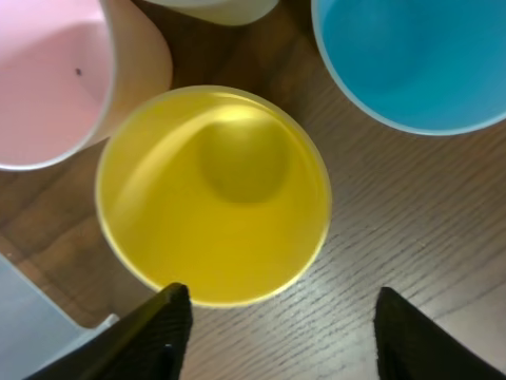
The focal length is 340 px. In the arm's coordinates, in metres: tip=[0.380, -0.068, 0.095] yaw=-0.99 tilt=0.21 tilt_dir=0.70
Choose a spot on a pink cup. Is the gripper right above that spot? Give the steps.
Pink cup: at (57, 62)
Where the gripper would land: (280, 272)
Gap right in the picture ≈ -0.115 m
Gap up in the picture ≈ 0.078 m
Picture right, in the arm's axes = (cos(yaw), sin(yaw)) = (cos(-0.99), sin(-0.99)) = (0.549, -0.836)
Picture up, in the arm's axes = (-sin(yaw), cos(yaw)) = (0.836, 0.549)
Move = gap right × picture right + gap up × picture up = -0.115 × (0.549, -0.836) + 0.078 × (0.836, 0.549) = (0.002, 0.139) m
New position = tip + move = (0.380, -0.068) + (0.002, 0.139) = (0.382, 0.071) m
Distance to move = √(0.002² + 0.139²) = 0.139 m
Lined up (within 0.02 m)? 0.139 ≥ 0.02, so no
